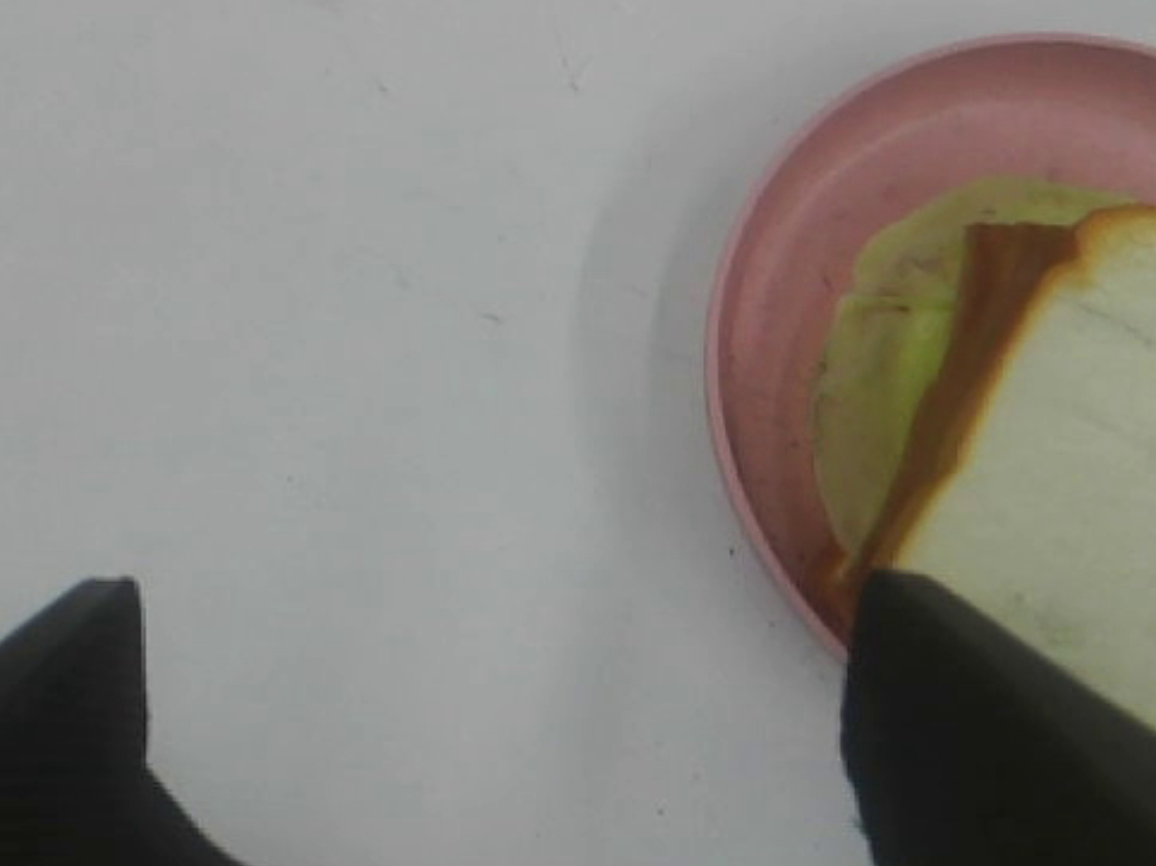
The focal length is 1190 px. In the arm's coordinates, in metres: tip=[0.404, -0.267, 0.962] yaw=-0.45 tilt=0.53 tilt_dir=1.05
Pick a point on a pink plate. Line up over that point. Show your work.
Pink plate: at (1097, 111)
Spot straight below the gripper: (448, 593)
Error right in the image ≈ 0.192 m
Error up in the image ≈ 0.141 m
Image right, in the arm's axes = (cos(yaw), sin(yaw)) = (cos(-0.45), sin(-0.45)) = (0.900, -0.435)
Image up, in the arm's axes = (-sin(yaw), cos(yaw)) = (0.435, 0.900)
Move = error right · image right + error up · image up = 0.192 · (0.900, -0.435) + 0.141 · (0.435, 0.900) = (0.234, 0.043) m
New position = tip + move = (0.404, -0.267) + (0.234, 0.043) = (0.638, -0.224) m
Length of the move = √(0.234² + 0.043²) = 0.238 m
Lined up before moving (within 0.02 m)? 0.238 ≥ 0.02, so no
